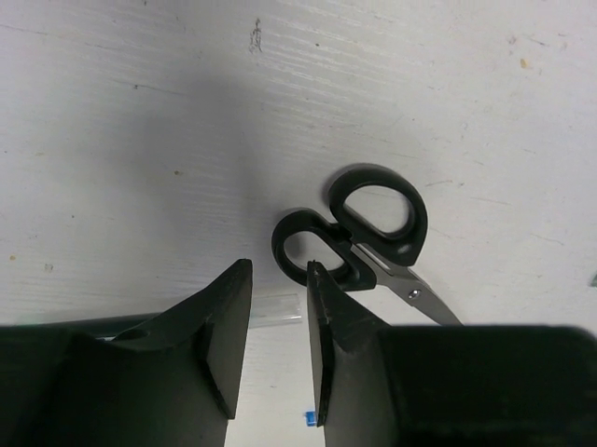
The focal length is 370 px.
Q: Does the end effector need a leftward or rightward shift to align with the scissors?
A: right
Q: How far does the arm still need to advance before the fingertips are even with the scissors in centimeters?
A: 1.4 cm
